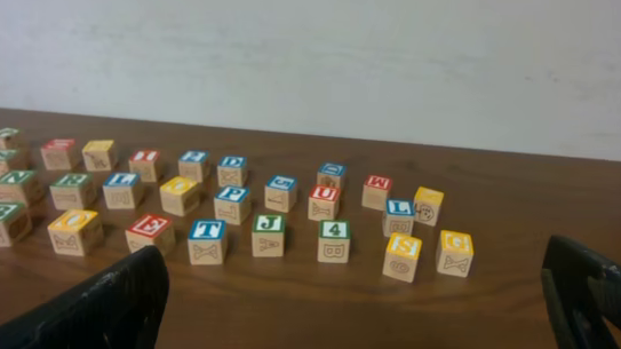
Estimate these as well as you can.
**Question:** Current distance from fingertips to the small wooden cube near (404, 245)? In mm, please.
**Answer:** Approx. 272 mm.

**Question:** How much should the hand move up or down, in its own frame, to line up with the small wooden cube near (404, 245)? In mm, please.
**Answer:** 166 mm down.

